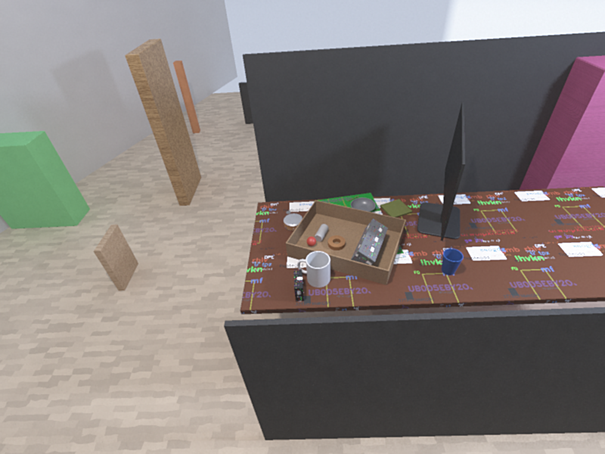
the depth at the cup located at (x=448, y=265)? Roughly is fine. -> 1.2m.
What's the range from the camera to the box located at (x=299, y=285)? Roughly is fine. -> 1.1m.
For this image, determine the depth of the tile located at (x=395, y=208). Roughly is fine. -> 1.5m.
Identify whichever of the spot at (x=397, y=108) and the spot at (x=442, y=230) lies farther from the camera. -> The spot at (x=397, y=108).
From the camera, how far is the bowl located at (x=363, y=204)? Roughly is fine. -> 1.6m.
